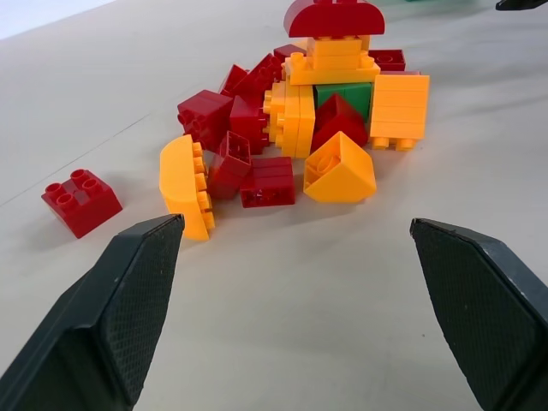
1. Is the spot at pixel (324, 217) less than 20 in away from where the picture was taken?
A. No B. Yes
B. Yes
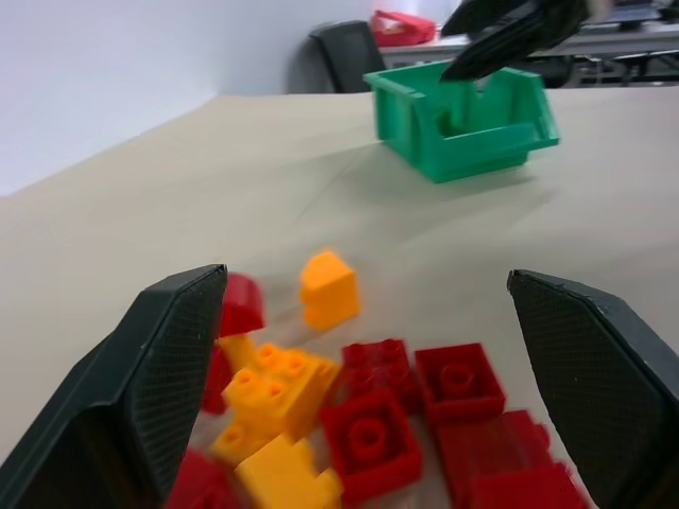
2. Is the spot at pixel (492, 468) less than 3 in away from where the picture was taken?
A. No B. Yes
A. No
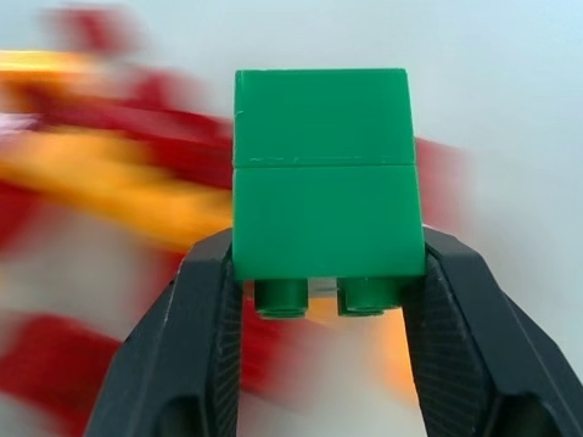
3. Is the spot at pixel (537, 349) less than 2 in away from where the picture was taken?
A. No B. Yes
A. No
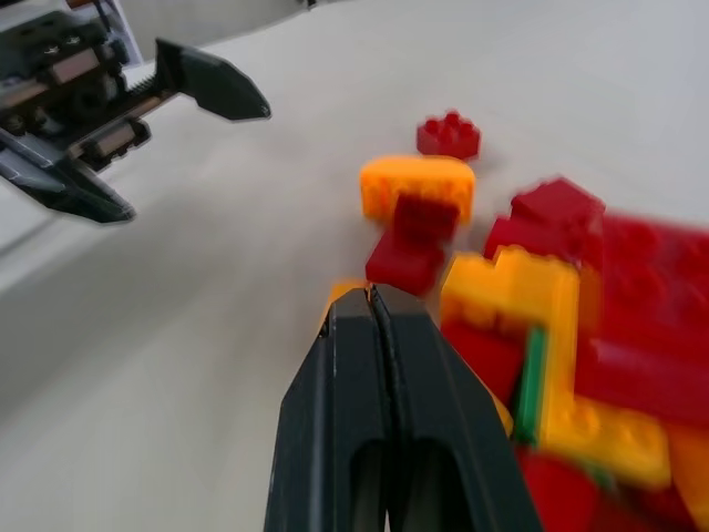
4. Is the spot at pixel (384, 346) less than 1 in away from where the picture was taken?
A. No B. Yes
A. No
